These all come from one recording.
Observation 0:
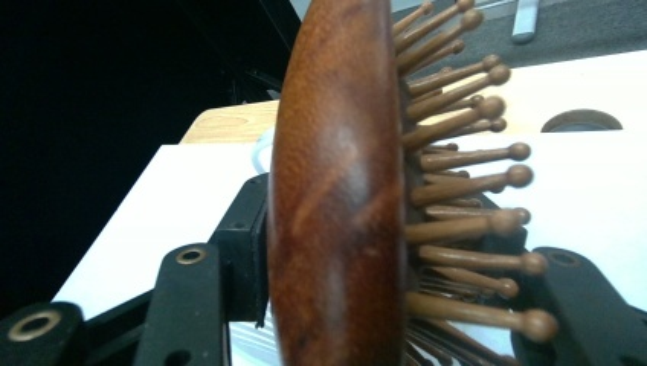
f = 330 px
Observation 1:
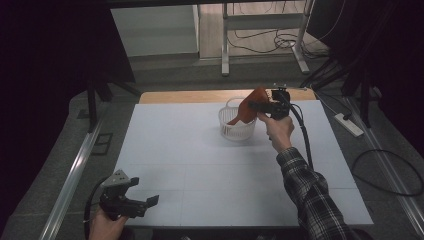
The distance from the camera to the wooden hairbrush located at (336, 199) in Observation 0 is 0.057 m.
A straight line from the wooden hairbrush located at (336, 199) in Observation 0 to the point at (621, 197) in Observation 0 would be 0.226 m long.
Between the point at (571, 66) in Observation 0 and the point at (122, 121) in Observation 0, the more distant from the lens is the point at (122, 121) in Observation 0.
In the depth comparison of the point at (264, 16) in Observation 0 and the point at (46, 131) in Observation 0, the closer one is the point at (46, 131) in Observation 0.
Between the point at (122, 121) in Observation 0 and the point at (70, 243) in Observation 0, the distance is 0.422 m.
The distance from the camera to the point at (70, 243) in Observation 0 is 1.042 m.
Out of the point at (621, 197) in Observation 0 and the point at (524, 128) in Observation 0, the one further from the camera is the point at (524, 128) in Observation 0.
